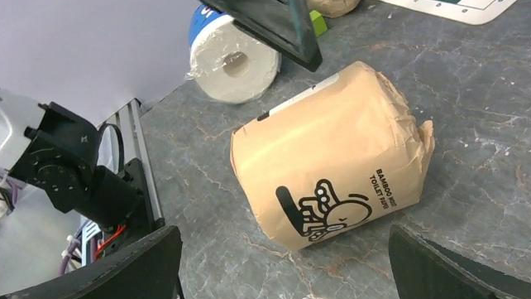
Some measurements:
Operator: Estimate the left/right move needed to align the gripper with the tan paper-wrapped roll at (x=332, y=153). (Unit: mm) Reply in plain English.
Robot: Compared with the fingertips, the tan paper-wrapped roll at (x=332, y=153) sits off to the side by 30 millimeters to the right.
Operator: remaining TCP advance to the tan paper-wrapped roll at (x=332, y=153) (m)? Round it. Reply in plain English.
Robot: The fingertips would draw level with the tan paper-wrapped roll at (x=332, y=153) after a forward move of 0.09 meters.
